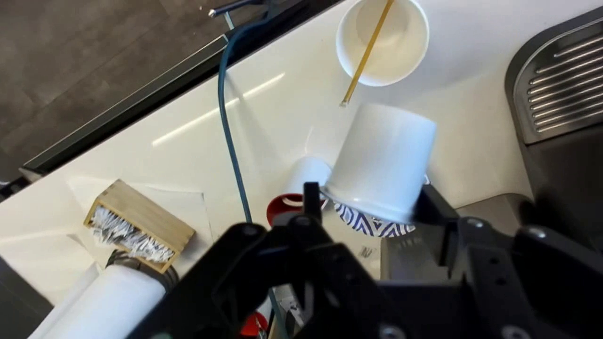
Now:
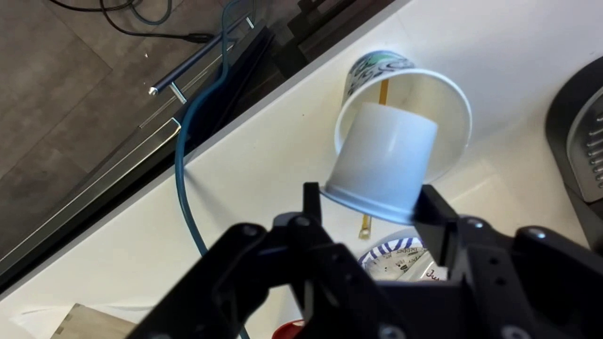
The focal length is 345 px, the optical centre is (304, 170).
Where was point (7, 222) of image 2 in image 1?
[51, 140]
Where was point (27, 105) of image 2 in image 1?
[89, 36]
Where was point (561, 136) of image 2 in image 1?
[511, 84]
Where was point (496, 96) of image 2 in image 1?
[469, 48]
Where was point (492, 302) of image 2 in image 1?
on the gripper
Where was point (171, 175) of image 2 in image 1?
[215, 76]
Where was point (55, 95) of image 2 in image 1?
[115, 31]
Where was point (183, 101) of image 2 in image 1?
[231, 28]
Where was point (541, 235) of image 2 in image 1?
on the gripper
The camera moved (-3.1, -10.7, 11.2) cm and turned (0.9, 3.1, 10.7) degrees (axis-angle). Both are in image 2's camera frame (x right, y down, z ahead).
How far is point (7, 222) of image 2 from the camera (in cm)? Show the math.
Same point in image 1: (51, 140)
Lens distortion: small
Corrected for the turn = (51, 140) rotated by (-0.9, -3.1, -10.7) degrees = (20, 196)
Shift in y = 196 - 222 = -26 px
Pixels from centre = 196 - 170 = 26 px
Depth = (focal length * move down - pixels from centre * move ahead) / shift = (345 * (-10.7) - 26 * 11.2) / (-26) = (-3691.5 - 291.2) / (-26) = -3982.7 / (-26) = 153.2 cm
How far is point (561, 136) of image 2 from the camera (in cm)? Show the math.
Same point in image 1: (511, 84)
Lens distortion: small
Corrected for the turn = (511, 84) rotated by (-0.9, -3.1, -10.7) degrees = (467, 58)
Shift in x = 467 - 561 = -94 px
Pixels from centre = 467 - 304 = 163 px
Depth = (focal length * move right - pixels from centre * move ahead) / shift = (345 * (-3.1) - 163 * 11.2) / (-94) = (-1069.5 - 1825.6) / (-94) = -2895.1 / (-94) = 30.8 cm
